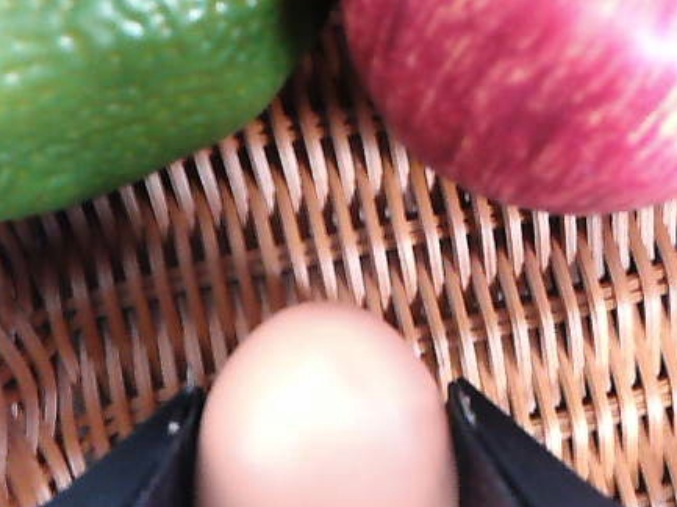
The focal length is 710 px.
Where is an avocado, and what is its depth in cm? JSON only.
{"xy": [41, 28], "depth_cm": 8.7}
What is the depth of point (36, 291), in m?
0.136
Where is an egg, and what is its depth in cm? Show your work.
Pixel: (327, 479)
Endpoints: (197, 457), (452, 457)
Apparent span = 452 − 197 = 255 px
Real span ≈ 3.8 cm
Depth = focal length × real span ÷ apparent span = 710 × 3.8 ÷ 255 = 10.6 cm
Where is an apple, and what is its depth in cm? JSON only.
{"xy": [580, 33], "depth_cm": 7.1}
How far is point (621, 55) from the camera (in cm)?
7.1
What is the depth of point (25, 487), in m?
0.130
